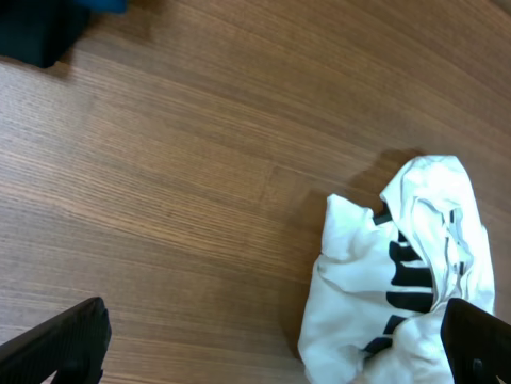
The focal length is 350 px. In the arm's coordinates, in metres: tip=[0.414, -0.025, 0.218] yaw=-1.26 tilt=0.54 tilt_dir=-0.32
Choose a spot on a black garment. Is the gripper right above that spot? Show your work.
Black garment: at (26, 30)
Where the gripper would land: (193, 222)
Gap right in the image ~ -0.119 m
Gap up in the image ~ 0.142 m
Image right, in the arm's axes = (cos(yaw), sin(yaw)) = (cos(-1.26), sin(-1.26)) = (0.306, -0.952)
Image up, in the arm's axes = (-sin(yaw), cos(yaw)) = (0.952, 0.306)
Move = gap right * image right + gap up * image up = -0.119 * (0.306, -0.952) + 0.142 * (0.952, 0.306) = (0.099, 0.157) m
Goal = tip + move = (0.414, -0.025) + (0.099, 0.157) = (0.513, 0.132) m
Distance to move = sqrt(0.099**2 + 0.157**2) = 0.186 m
Lined up (within 0.02 m)? 0.186 >= 0.02, so no
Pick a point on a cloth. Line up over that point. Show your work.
Cloth: at (399, 262)
Where the gripper would land: (193, 222)
Gap right in the image ~ 0.190 m
Gap up in the image ~ -0.040 m
Image right, in the arm's axes = (cos(yaw), sin(yaw)) = (cos(-1.26), sin(-1.26)) = (0.306, -0.952)
Image up, in the arm's axes = (-sin(yaw), cos(yaw)) = (0.952, 0.306)
Move = gap right * image right + gap up * image up = 0.190 * (0.306, -0.952) + (-0.040) * (0.952, 0.306) = (0.020, -0.193) m
Goal = tip + move = (0.414, -0.025) + (0.020, -0.193) = (0.434, -0.218) m
Distance to move = sqrt(0.020**2 + (-0.193)**2) = 0.194 m
Lined up before moving (within 0.02 m)? 0.194 >= 0.02, so no
